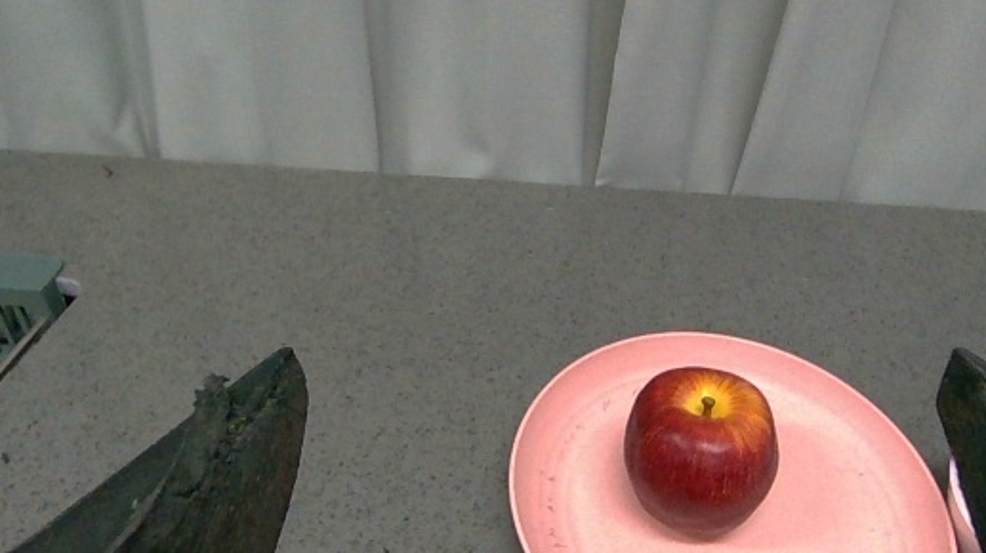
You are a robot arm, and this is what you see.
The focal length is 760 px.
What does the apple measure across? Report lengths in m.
0.074 metres.
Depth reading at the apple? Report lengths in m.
0.357 metres.
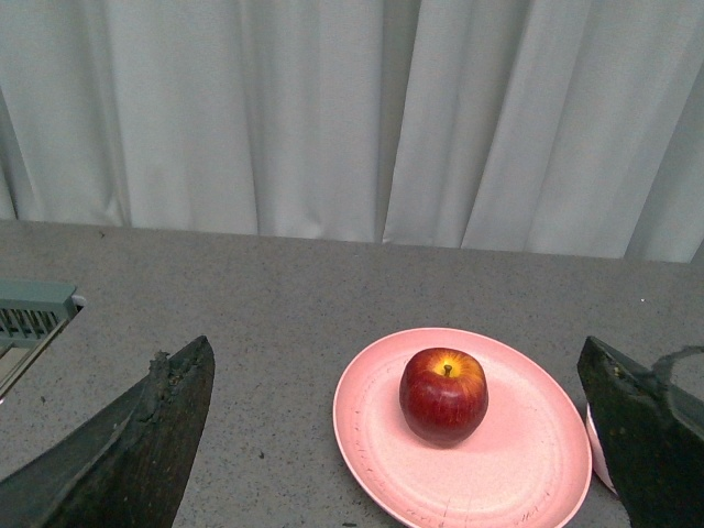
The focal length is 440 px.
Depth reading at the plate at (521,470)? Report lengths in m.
0.379 metres.
